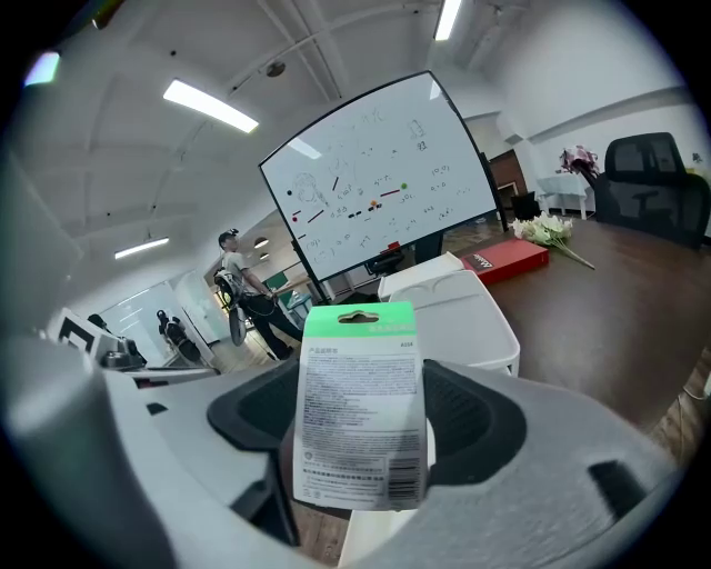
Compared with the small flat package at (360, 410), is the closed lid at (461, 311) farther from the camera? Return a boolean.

True

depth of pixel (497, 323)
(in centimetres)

18.2

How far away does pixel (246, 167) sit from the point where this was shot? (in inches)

109.2

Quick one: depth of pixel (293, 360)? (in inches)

3.4

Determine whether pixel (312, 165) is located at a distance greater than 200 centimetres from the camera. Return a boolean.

False

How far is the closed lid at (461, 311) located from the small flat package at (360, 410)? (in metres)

0.237

